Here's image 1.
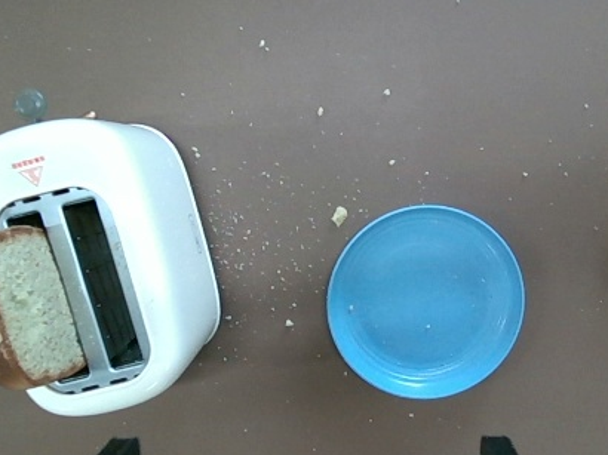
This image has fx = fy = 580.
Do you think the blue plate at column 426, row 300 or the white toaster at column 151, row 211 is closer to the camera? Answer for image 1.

the white toaster

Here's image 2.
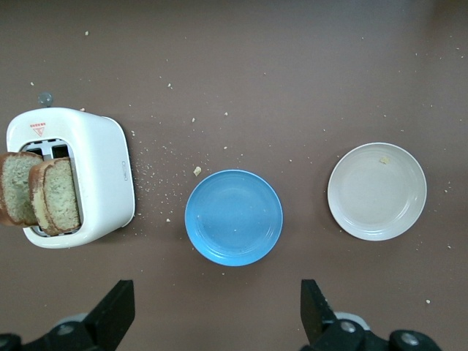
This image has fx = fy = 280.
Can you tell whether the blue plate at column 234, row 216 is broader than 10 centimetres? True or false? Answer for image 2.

true

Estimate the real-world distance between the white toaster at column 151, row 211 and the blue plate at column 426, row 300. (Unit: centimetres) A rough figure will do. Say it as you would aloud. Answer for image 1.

twenty-nine centimetres

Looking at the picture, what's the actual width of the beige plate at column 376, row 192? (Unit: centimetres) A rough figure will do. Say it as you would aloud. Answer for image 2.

twenty centimetres

